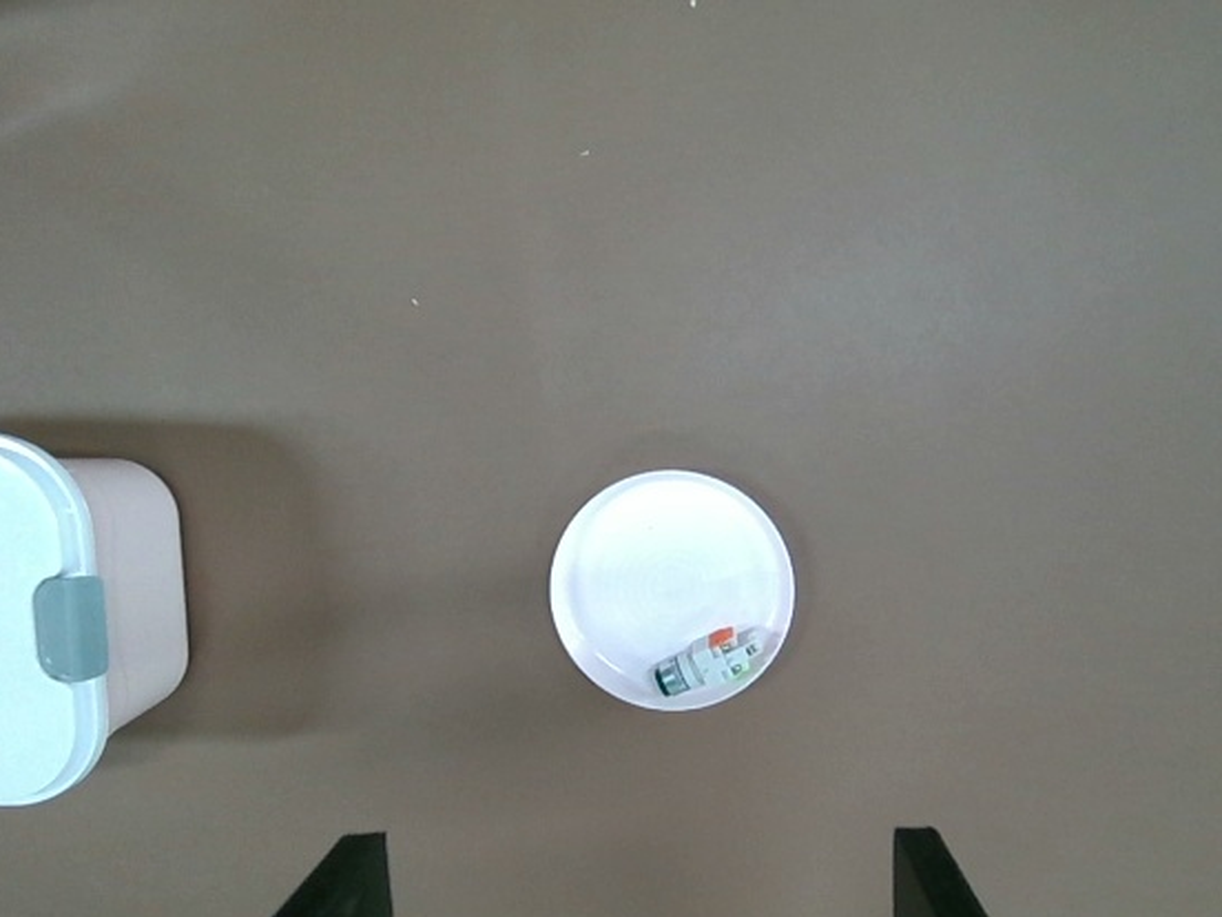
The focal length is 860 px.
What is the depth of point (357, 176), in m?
0.633
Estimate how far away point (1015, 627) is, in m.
0.661
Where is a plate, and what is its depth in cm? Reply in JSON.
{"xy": [671, 559], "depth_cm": 65.9}
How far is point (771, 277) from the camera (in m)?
0.633
